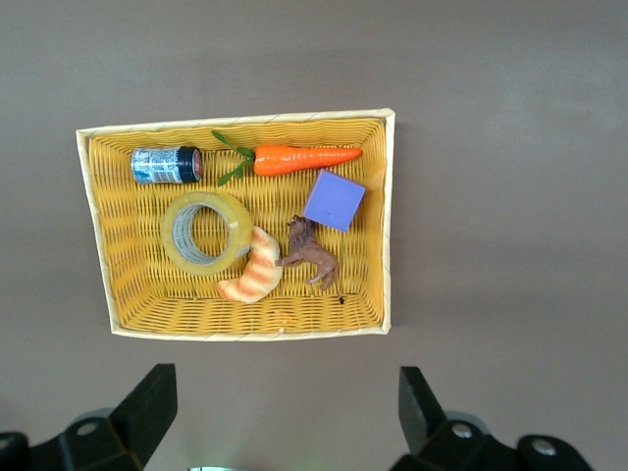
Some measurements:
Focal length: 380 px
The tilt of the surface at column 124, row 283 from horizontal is 71 deg.
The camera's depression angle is 78 deg.
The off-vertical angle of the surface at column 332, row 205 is 89 deg.
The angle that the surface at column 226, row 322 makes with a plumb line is 26 deg.
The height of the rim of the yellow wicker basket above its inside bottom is 0.064 m.
